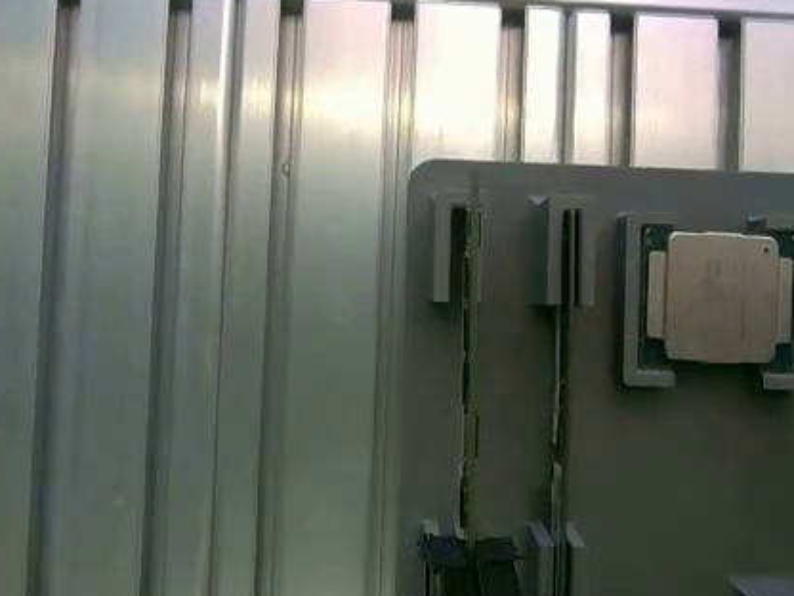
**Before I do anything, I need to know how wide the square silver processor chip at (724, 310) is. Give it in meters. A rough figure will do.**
Approximately 0.04 meters.

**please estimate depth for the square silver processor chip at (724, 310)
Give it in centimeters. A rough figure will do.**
Approximately 25 centimeters.

